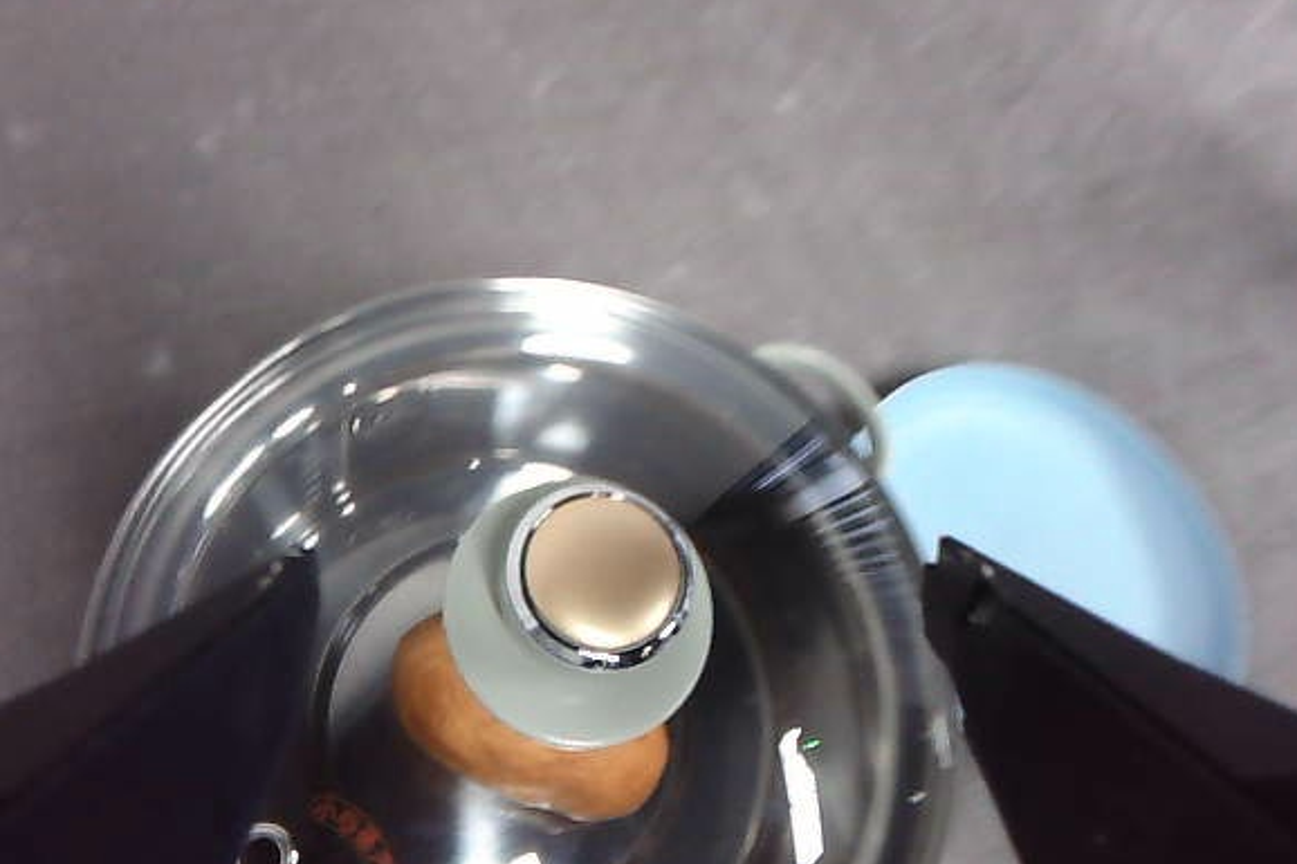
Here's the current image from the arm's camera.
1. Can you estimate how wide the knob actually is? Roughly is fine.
It's about 7 cm across.
